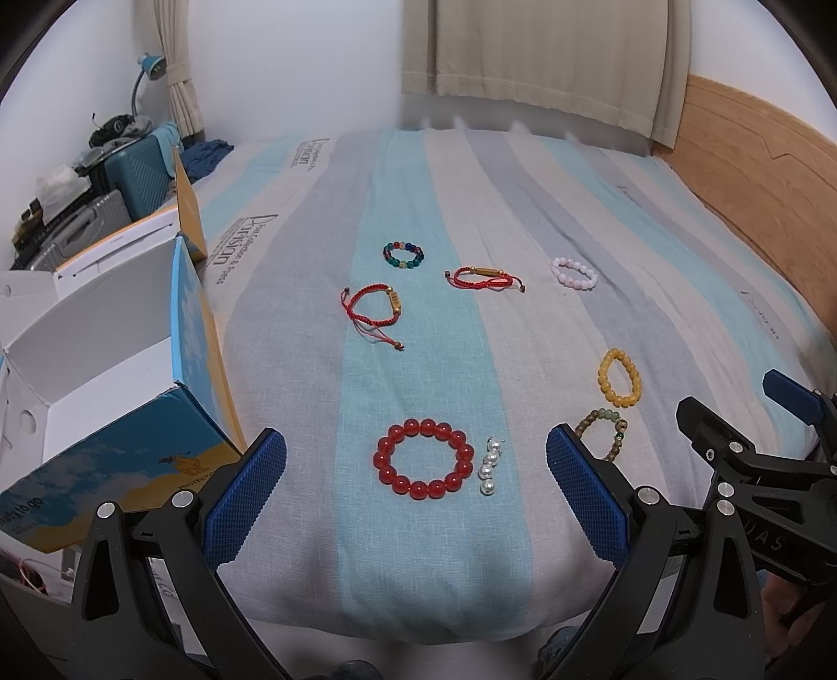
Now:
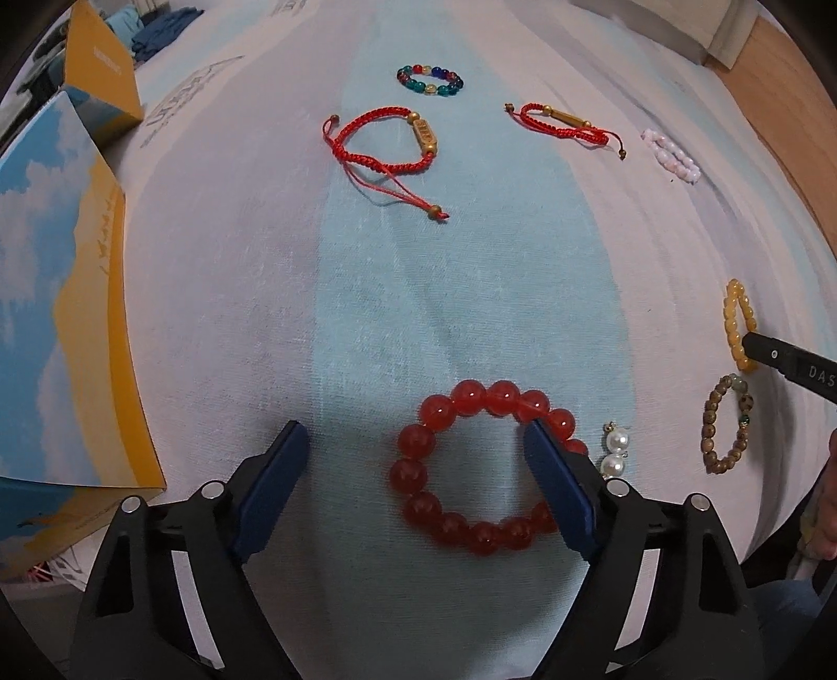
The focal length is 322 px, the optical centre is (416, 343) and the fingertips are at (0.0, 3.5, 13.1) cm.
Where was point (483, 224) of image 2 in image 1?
[423, 347]
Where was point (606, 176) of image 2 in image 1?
[505, 306]
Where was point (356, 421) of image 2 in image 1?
[358, 435]
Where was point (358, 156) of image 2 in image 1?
[360, 316]
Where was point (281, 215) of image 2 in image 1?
[323, 343]
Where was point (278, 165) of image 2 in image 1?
[318, 316]
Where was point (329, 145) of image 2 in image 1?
[344, 308]
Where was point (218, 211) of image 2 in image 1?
[287, 337]
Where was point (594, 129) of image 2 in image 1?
[505, 275]
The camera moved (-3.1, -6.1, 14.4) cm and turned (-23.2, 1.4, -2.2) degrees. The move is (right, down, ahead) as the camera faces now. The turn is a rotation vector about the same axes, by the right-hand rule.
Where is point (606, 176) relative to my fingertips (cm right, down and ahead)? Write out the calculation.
Same point in image 1: (505, 306)
Lens distortion: too large to triangulate
Depth ≈ 17.0 cm
Right of the camera ≈ 12.9 cm
Down from the camera ≈ -11.5 cm
Offset = (right, down, depth) − fingertips = (12.9, -11.5, 17.0) − (0.0, 3.5, 13.1) = (12.9, -15.0, 3.9) cm
Between the fingers? no
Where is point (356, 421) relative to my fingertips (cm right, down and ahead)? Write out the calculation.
Same point in image 1: (358, 435)
Lens distortion: small
With the camera's turn undone = (358, 435) rotated by (23.2, -1.4, 2.2) degrees = (351, 300)
Parallax in y = 300 − 421 = -121 px
Pixels from centre = 300 − 343 = -43 px
Depth = (focal length × move down − pixels from centre × move ahead) / parallax = (322 × (-6.1) − (-43) × 14.4) / (-121) = (-1964.2 − (-619.2)) / (-121) = -1345 / (-121) = 11.1 cm
Right of the camera = (x − centre x) × depth / focal length = (356 − 416) × 11.1 / 322 = -2.1 cm
Down from the camera = (y − centre y) × depth / focal length = (421 − 343) × 11.1 / 322 = 2.7 cm
Offset = (right, down, depth) − fingertips = (-2.1, 2.7, 11.1) − (0.0, 3.5, 13.1) = (-2.1, -0.8, -2.0) cm
Between the fingers? maybe
